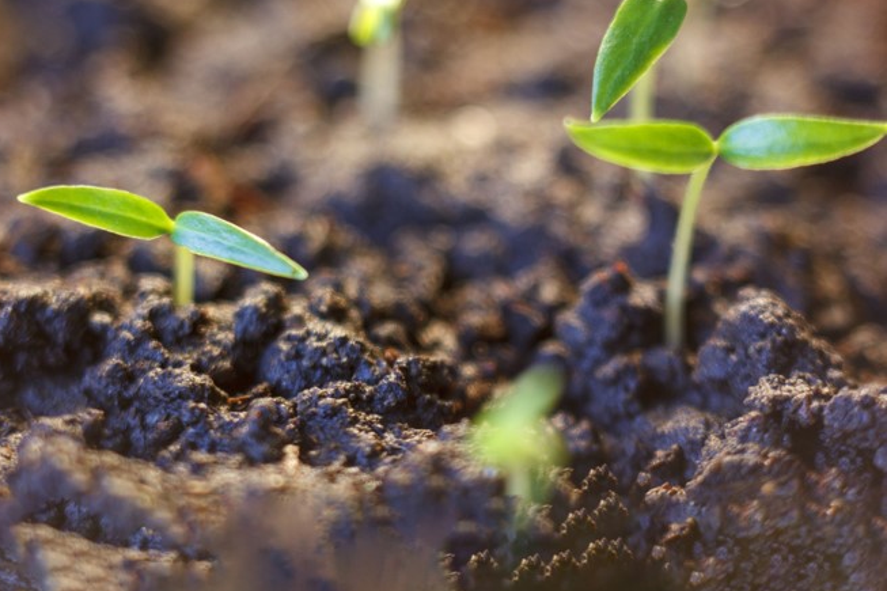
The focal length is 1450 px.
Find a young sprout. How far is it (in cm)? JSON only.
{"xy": [159, 224], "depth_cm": 14.4}
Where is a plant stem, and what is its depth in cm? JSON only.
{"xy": [682, 258], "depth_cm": 15.4}
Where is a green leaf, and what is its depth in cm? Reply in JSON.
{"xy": [103, 209], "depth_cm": 14.3}
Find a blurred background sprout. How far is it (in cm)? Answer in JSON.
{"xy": [379, 49], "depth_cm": 21.9}
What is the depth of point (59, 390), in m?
0.148
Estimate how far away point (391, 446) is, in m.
0.137
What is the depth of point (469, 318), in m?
0.168
